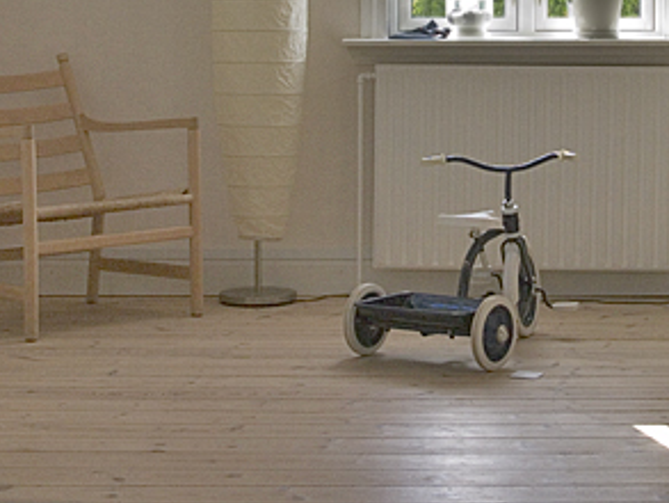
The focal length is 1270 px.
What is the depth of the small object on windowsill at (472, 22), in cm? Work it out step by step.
Edge pixels: (447, 18), (490, 19)
Real size: about 14.4 cm
Size in the image = sqrt((490 - 447)^2 + (19 - 18)^2) = 43 px
Distance from the camera = focal length * real size / size in the image = 1270 * 14.4 / 43 = 425.3 cm
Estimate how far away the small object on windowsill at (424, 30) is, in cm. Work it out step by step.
Edge pixels: (391, 34), (449, 34)
Real size: about 19.2 cm
Size in the image = 449 - 391 = 58 px
Distance from the camera = focal length * real size / size in the image = 1270 * 19.2 / 58 = 420.4 cm
